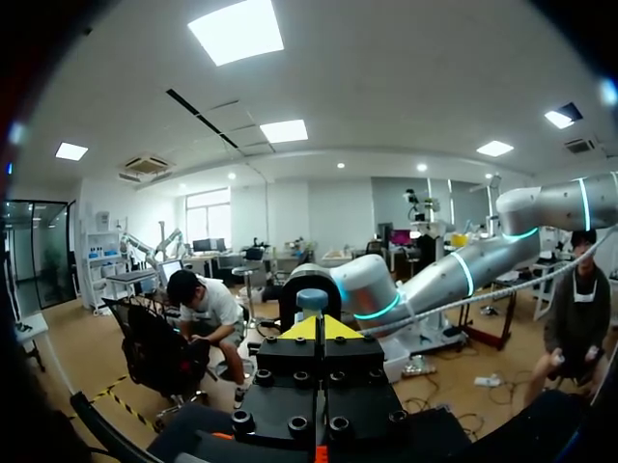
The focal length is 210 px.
The z-distance from the camera to point (x=452, y=222) is 4.88 metres.
Of point (x=379, y=122) and point (x=196, y=342), the lower depth value goes to point (x=196, y=342).
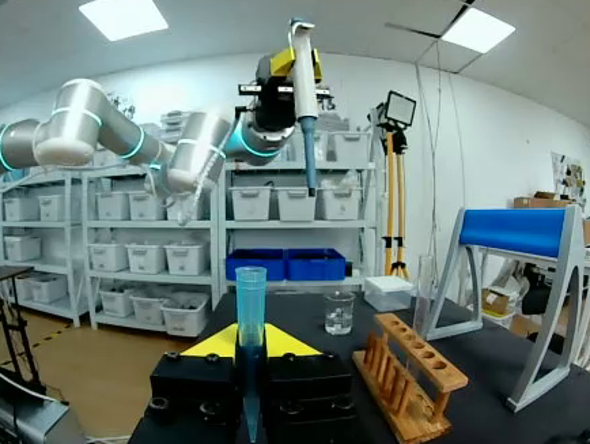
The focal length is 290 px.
The z-distance from the camera to point (x=57, y=68) is 1.98 metres.
Of point (x=263, y=188) and point (x=374, y=395), the lower depth value goes to point (x=374, y=395).
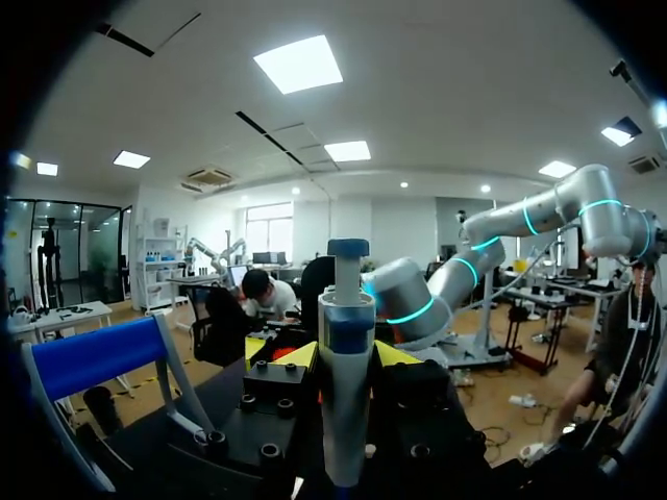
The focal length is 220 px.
The z-distance from the camera to point (x=220, y=124) is 1.88 metres.
Of point (x=400, y=251) and point (x=458, y=92), the lower depth value goes to point (x=458, y=92).
